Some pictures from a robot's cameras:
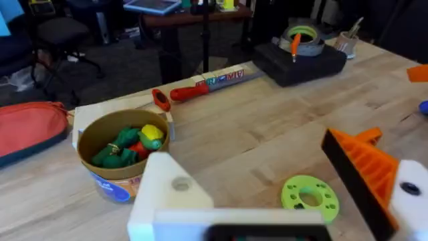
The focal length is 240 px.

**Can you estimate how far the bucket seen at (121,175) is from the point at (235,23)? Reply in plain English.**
Between the point at (235,23) and the bucket seen at (121,175), the distance is 3.67 meters.

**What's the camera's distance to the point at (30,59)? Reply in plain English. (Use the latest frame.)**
The point at (30,59) has a depth from the camera of 1.86 meters.

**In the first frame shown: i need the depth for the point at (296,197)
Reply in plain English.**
From the lens, the point at (296,197) is about 0.40 meters away.

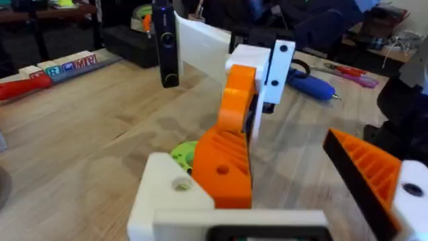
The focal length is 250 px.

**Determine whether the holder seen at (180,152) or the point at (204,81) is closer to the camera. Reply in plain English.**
Looking at the holder seen at (180,152) and the point at (204,81), the camera sits closer to the holder seen at (180,152).

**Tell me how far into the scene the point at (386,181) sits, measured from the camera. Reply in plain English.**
The picture puts the point at (386,181) at a depth of 0.12 meters.

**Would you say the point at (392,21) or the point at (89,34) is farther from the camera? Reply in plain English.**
Checking the point at (392,21) against the point at (89,34), the farther from the camera turns out to be the point at (89,34).

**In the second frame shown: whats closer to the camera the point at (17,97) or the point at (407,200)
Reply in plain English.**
The nearer to the camera, of the point at (17,97) and the point at (407,200), is the point at (407,200).

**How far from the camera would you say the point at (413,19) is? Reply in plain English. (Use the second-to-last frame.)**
The range from the camera to the point at (413,19) is 1.38 meters.

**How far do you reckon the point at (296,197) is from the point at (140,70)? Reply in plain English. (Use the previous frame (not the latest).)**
A straight line from the point at (296,197) to the point at (140,70) would be 2.49 meters long.

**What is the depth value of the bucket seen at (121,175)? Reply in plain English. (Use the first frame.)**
Relative to the camera, the bucket seen at (121,175) sits at a depth of 0.34 meters.

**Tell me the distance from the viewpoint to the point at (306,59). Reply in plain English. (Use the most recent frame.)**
The distance from the camera to the point at (306,59) is 0.86 meters.

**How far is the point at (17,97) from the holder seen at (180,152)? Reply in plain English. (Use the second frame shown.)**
The estimated distance from the holder seen at (180,152) to the point at (17,97) is 0.35 meters.

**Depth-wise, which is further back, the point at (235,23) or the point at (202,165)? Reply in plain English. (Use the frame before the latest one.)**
Depth comparison of the point at (235,23) and the point at (202,165): the farther is the point at (235,23).

